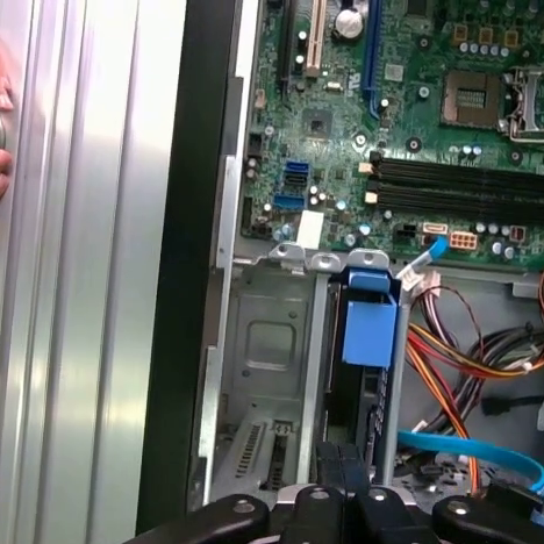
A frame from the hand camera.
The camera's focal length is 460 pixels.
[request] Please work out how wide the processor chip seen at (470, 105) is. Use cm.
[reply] 4
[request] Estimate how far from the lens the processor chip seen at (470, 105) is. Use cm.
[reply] 33
